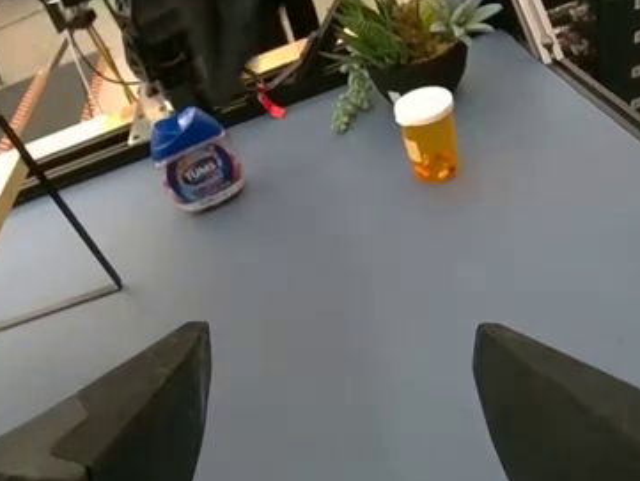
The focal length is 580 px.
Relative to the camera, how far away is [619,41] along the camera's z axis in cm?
68.3

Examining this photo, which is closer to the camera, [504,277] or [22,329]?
[504,277]

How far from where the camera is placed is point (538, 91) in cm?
53.5

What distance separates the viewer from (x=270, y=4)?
0.275 metres

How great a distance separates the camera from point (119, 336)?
44.9 centimetres

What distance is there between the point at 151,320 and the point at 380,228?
0.196 m

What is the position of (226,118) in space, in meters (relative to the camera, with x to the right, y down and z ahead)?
(-0.108, -0.140, 0.655)

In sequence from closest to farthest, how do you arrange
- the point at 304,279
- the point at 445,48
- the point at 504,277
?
1. the point at 504,277
2. the point at 304,279
3. the point at 445,48

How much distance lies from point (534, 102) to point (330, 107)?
0.208 metres

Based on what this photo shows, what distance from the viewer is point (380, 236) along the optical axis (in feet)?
1.471

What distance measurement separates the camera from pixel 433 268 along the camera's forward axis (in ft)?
1.340

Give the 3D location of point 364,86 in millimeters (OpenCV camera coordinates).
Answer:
(45, -158, 592)

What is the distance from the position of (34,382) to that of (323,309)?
23.8 cm

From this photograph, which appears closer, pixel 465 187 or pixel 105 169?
pixel 465 187

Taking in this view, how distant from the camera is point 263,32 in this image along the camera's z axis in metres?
0.274

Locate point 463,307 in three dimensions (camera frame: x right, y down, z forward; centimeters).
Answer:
(9.2, 4.4, 37.5)

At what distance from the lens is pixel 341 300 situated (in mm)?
410

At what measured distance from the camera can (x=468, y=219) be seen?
1.430ft

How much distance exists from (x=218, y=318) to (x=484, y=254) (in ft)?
0.653

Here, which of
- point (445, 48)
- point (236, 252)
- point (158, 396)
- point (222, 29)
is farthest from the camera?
point (445, 48)

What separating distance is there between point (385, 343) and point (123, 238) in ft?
1.005

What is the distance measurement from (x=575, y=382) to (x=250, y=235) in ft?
1.411
